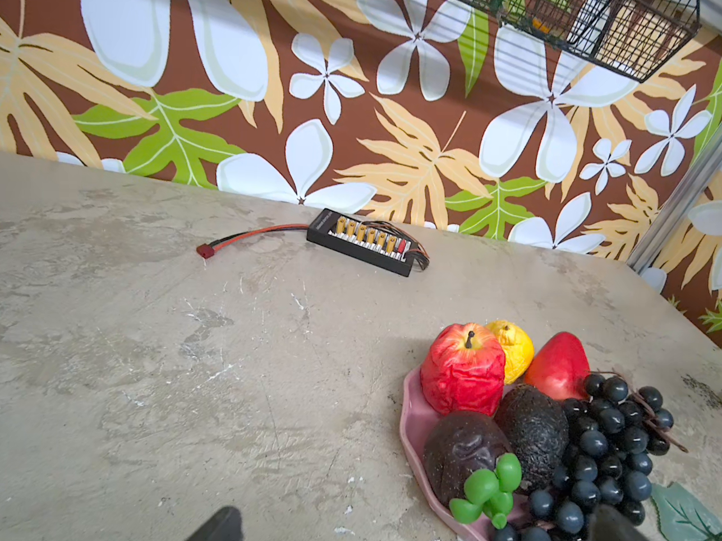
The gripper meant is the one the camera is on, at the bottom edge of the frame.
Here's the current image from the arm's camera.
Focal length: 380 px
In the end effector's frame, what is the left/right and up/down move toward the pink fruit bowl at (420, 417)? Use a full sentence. To center the pink fruit bowl at (420, 417) on the tool axis, the gripper moves 0.4 cm right and 12.1 cm down.
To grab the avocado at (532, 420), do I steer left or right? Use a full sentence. In the photo, the avocado at (532, 420) is found to the right of the gripper.
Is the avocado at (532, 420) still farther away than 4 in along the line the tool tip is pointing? yep
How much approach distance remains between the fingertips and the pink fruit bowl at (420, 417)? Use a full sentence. In the gripper's forward direction, the gap from the tips to the pink fruit bowl at (420, 417) measures 18.0 cm.
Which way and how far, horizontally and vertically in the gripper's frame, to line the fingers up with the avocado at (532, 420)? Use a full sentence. The in-plane displacement from the gripper axis to the avocado at (532, 420) amounts to 8.6 cm right and 10.1 cm down.
